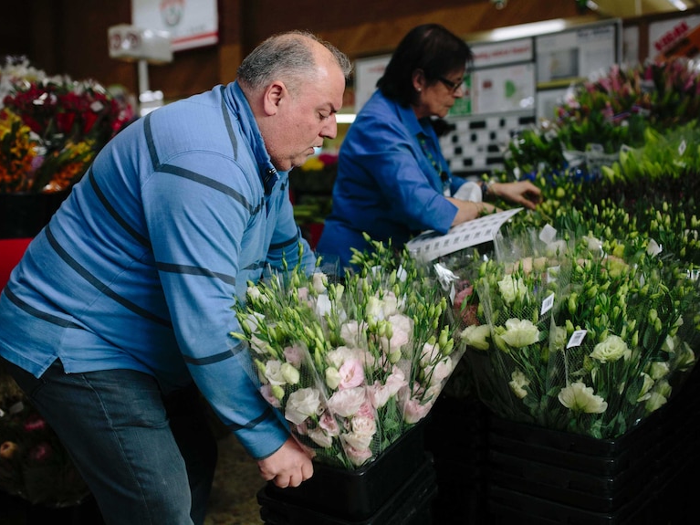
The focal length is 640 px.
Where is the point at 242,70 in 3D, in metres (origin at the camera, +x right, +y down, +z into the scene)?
(-0.19, -0.34, 1.13)

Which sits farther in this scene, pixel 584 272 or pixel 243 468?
pixel 243 468

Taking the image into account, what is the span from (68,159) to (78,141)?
0.23 meters

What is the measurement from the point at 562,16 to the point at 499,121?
0.95 meters

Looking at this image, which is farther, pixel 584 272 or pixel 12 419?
pixel 12 419

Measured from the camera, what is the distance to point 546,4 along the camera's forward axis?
16.4 ft

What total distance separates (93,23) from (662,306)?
9.24m

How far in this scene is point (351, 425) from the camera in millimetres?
936

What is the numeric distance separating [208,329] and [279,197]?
0.42 m

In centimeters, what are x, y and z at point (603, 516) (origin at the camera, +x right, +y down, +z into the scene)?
(43, 43, 108)

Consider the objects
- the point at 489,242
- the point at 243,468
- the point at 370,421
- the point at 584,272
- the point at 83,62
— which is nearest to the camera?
the point at 370,421

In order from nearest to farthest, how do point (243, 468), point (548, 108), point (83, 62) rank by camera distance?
1. point (243, 468)
2. point (548, 108)
3. point (83, 62)

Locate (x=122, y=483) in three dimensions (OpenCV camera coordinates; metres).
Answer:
(-0.40, 0.39, 1.12)

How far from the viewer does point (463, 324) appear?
118 cm

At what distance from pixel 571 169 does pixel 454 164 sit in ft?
10.0

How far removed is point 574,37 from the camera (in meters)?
4.46

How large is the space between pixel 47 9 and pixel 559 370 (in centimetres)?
992

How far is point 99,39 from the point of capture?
870 centimetres

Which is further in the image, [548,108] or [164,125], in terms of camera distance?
[548,108]

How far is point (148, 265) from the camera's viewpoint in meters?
1.09

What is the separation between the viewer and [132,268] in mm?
1090

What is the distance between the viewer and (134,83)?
8.31m

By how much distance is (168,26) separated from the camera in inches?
304
